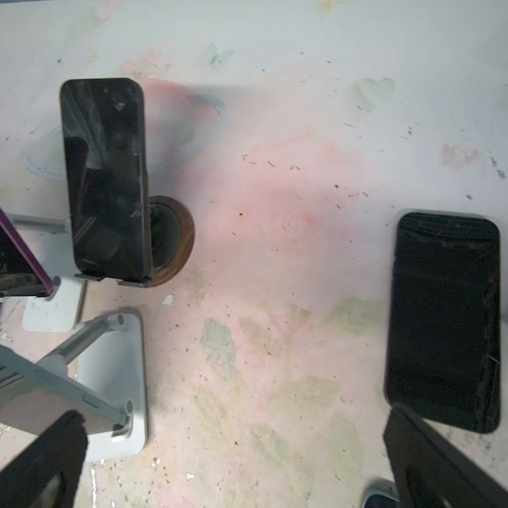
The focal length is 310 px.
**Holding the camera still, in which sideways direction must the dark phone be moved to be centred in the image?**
Left.

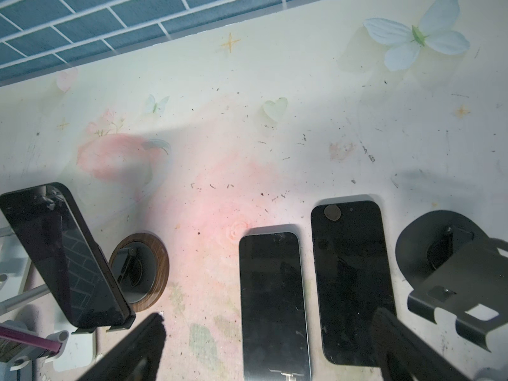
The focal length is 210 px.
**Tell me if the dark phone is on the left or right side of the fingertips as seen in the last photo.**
Left.

